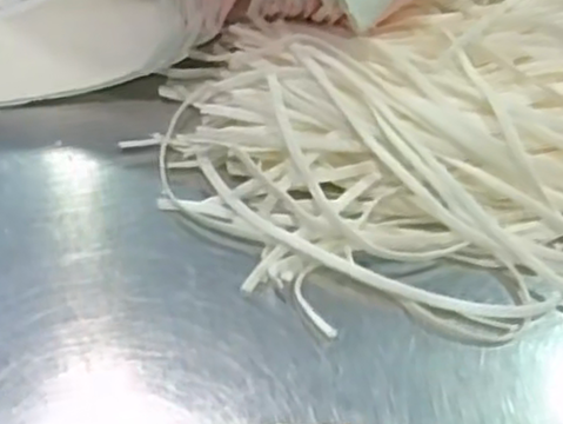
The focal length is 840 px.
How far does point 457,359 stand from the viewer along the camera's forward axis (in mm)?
443

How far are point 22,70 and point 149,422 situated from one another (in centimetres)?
21.7

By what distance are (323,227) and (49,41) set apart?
0.653 ft

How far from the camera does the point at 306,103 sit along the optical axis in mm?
455

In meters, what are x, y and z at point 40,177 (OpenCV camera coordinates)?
(-0.137, -0.020, 0.468)

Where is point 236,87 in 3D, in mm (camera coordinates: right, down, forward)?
(-25, -70, 469)

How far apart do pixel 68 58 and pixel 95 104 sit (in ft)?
0.106

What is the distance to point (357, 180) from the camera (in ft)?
1.501

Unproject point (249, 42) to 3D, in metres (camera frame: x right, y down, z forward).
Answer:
(-0.019, -0.098, 0.485)

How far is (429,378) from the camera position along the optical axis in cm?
43.8

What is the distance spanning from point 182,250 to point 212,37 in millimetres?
124

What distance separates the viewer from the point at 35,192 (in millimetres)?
464

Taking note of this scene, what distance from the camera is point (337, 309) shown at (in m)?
0.450

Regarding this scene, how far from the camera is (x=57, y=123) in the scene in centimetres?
48.3

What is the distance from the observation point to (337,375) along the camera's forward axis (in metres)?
0.434

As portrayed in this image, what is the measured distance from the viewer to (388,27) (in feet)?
1.596
